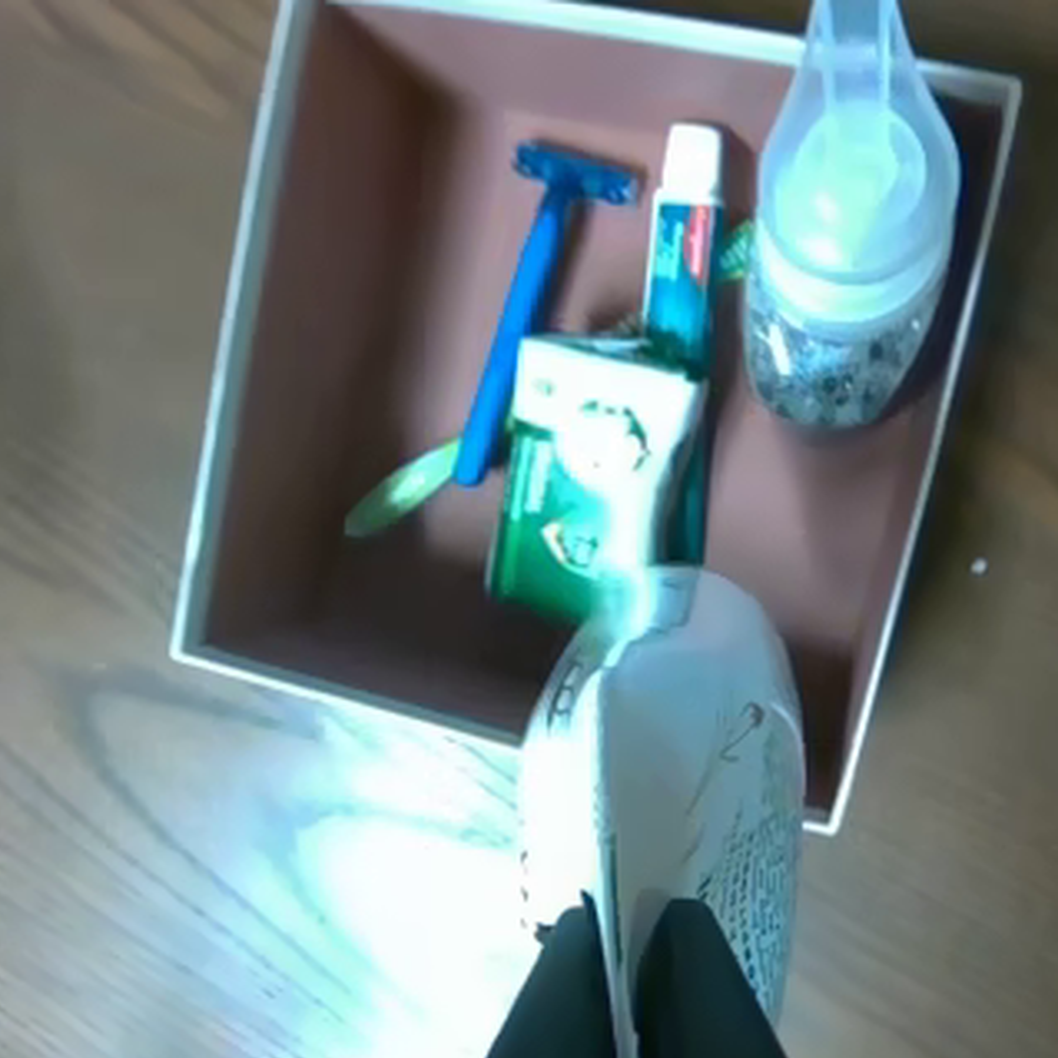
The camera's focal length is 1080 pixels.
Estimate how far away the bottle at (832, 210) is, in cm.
20.8
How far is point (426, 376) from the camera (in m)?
0.38
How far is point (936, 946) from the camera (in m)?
0.36
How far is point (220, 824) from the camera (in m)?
0.41
